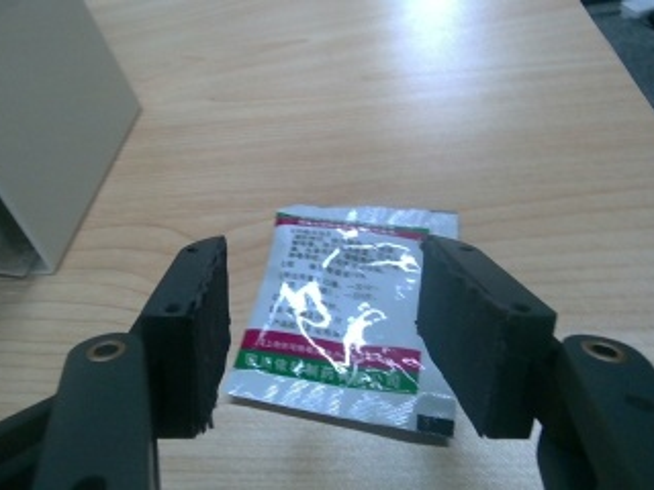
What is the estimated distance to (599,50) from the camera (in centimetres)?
22.4

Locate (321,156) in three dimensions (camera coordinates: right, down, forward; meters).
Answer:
(-0.003, -0.042, 0.210)

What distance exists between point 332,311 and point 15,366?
0.129 metres

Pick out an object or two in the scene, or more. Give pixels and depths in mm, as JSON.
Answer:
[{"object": "silvery sachet", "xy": [346, 317], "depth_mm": 149}]

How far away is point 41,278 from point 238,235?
0.094 metres

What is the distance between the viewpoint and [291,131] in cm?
22.6

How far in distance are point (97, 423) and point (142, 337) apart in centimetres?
1.9

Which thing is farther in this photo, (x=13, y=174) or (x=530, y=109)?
(x=530, y=109)

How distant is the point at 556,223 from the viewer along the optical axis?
16.7 cm

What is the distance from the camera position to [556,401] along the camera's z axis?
6.7 centimetres

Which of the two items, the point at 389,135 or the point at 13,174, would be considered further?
the point at 389,135

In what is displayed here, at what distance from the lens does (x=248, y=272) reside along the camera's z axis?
0.576ft

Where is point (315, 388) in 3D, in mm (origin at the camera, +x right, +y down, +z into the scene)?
(-4, 44, 137)

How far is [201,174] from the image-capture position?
8.56 inches

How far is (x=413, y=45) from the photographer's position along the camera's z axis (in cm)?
25.5

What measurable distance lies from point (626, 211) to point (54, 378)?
8.57 inches

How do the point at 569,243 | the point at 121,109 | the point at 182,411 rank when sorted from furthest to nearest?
the point at 121,109 → the point at 569,243 → the point at 182,411

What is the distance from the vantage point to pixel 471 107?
0.701ft
